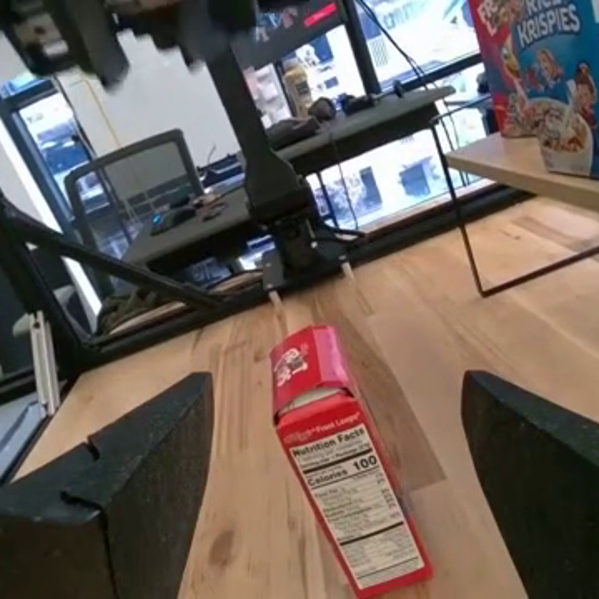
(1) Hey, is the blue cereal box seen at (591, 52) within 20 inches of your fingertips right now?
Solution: yes
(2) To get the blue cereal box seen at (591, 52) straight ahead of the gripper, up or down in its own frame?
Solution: up
